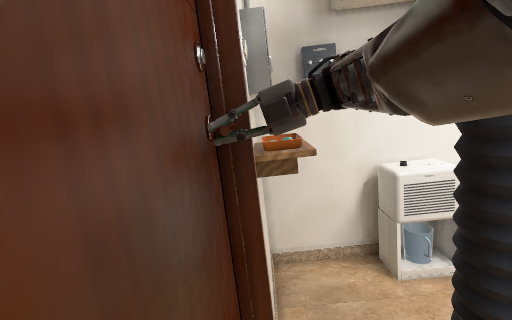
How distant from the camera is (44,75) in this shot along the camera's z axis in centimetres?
15.1

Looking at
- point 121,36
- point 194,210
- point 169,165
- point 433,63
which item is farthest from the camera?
point 194,210

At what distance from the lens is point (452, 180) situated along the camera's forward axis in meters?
1.42

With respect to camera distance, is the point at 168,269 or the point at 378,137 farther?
the point at 378,137

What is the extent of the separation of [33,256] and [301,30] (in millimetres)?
1656

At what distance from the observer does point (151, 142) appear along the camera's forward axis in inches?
11.21

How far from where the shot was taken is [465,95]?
14.8cm

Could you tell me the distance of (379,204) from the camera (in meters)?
1.67

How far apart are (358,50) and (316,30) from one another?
1465mm

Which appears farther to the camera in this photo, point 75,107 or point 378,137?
point 378,137

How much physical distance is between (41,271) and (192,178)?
292mm

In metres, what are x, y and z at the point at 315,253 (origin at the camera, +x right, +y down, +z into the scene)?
(0.387, 0.609, 1.801)

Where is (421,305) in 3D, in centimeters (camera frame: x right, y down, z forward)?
(80.3, 70.6, 134.1)

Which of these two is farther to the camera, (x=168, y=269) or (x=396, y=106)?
(x=168, y=269)

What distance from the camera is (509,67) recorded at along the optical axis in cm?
11.7

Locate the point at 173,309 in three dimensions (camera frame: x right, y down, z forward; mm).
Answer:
(-88, 159, 294)

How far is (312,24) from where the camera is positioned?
154.4 cm

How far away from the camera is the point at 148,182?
26.7cm

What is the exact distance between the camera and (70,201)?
16.0 cm

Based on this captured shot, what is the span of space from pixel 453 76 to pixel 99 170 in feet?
0.72

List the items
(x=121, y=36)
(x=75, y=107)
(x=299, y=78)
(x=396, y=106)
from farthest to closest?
(x=299, y=78) > (x=121, y=36) > (x=396, y=106) > (x=75, y=107)

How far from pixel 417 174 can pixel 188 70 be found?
4.434 feet

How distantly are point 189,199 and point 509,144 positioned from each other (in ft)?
1.56
